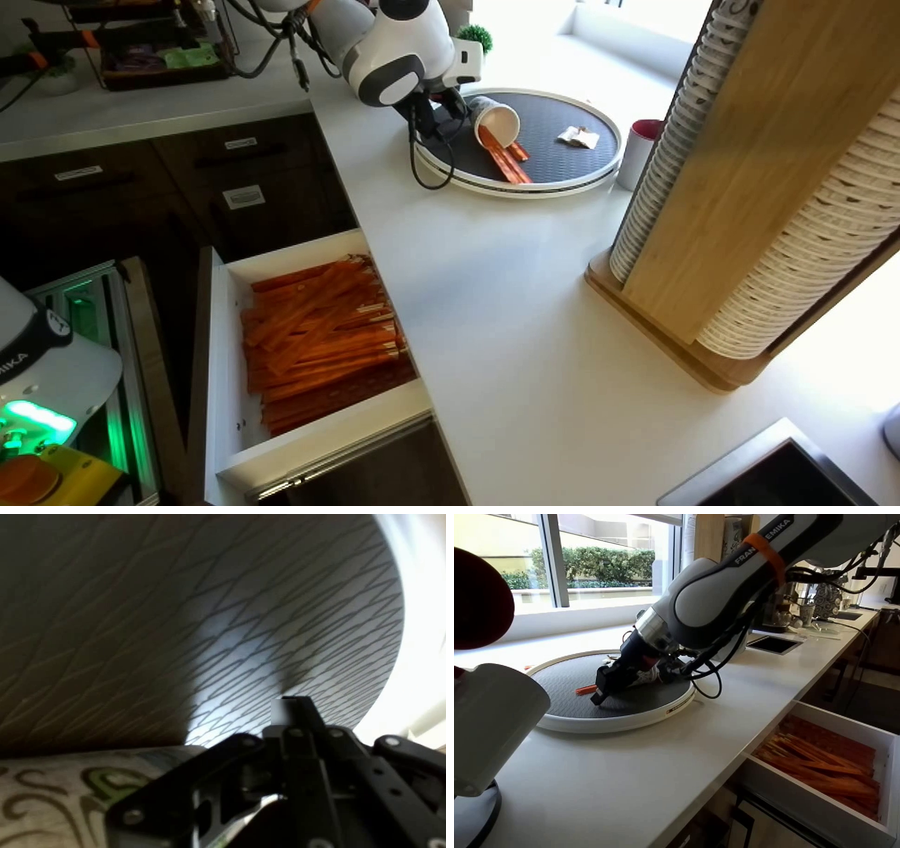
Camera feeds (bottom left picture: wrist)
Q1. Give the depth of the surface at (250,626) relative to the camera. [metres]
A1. ~0.120 metres

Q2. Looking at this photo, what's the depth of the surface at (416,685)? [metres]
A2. ~0.285 metres

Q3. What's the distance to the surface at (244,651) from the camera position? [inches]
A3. ~5.2 inches

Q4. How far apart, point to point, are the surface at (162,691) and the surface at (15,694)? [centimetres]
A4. ~4.9 centimetres

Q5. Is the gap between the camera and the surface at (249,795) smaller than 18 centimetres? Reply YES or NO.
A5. YES

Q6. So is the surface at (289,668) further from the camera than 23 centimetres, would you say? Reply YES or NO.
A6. NO

